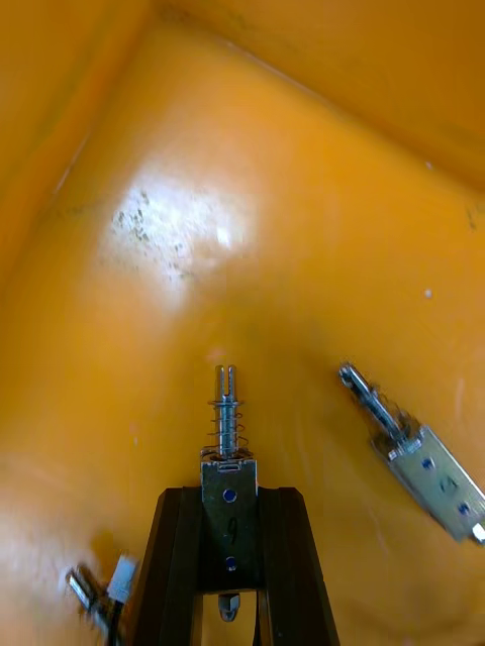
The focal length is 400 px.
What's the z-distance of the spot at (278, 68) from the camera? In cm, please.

Maybe 11.3 cm.

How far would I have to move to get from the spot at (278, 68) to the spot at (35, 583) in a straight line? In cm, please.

They're about 16.4 cm apart.

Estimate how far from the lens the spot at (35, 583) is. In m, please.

About 0.113 m.

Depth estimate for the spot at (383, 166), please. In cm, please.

It's about 11.6 cm away.

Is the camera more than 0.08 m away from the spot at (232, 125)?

yes

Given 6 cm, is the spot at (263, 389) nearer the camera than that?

no

